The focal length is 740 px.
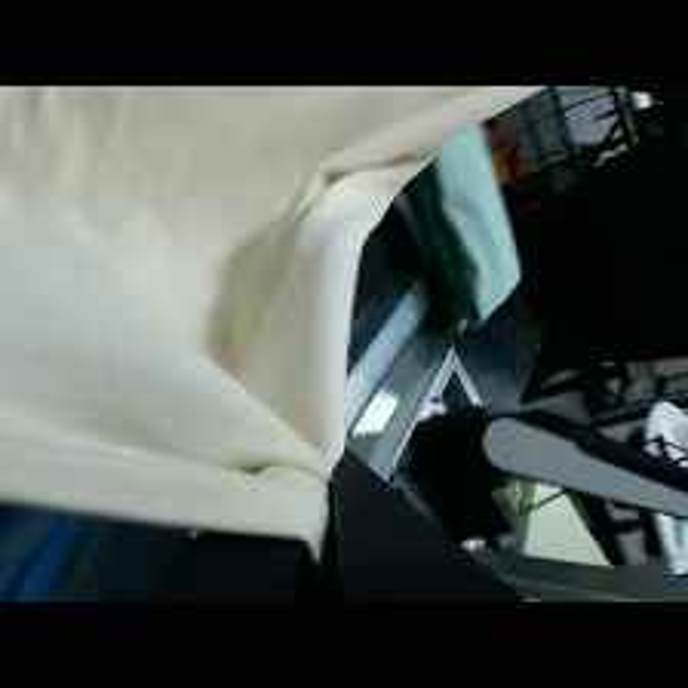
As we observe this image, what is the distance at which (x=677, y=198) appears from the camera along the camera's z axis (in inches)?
59.55

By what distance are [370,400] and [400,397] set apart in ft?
0.227

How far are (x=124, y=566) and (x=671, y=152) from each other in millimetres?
1413

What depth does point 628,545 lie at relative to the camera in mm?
2492

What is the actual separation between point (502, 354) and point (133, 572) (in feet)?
2.472

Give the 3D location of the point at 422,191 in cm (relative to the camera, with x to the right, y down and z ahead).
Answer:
(12.9, -20.9, 93.6)

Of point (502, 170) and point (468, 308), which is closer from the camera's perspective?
point (468, 308)

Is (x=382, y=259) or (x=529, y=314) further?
(x=529, y=314)

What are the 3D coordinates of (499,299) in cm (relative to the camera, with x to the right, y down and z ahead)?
(24.9, -8.0, 103.1)

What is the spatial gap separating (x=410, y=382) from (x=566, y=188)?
101.5 cm

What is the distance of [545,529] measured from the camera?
97.3 centimetres

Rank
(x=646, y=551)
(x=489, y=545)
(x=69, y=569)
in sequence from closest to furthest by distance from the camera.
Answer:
(x=69, y=569) → (x=489, y=545) → (x=646, y=551)

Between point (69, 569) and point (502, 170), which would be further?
point (502, 170)

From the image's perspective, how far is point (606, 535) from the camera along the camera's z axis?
2490 mm

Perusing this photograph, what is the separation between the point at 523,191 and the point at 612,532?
1.228m

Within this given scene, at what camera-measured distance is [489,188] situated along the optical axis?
3.329 ft

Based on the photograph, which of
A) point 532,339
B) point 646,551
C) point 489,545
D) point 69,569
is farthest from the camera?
point 646,551

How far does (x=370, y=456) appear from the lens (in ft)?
2.593

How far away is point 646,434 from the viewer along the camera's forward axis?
65.48 inches

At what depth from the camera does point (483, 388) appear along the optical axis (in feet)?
3.496

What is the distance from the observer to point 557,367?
1.816 meters

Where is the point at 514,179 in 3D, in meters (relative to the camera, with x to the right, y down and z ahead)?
(0.728, -0.666, 2.773)

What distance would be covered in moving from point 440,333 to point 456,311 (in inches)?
1.40
